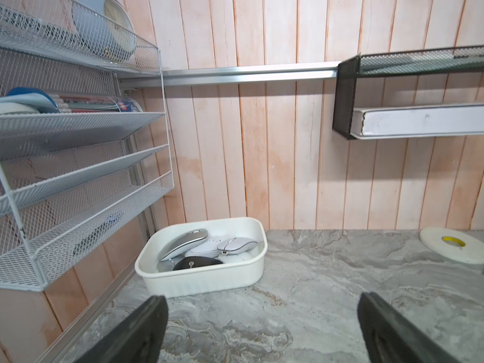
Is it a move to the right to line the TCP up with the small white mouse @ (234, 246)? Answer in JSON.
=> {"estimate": false}
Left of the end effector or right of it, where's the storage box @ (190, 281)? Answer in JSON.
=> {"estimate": "left"}
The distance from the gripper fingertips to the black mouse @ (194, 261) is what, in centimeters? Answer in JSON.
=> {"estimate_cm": 34.1}
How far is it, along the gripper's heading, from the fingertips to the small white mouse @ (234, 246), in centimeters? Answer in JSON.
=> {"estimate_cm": 28.7}
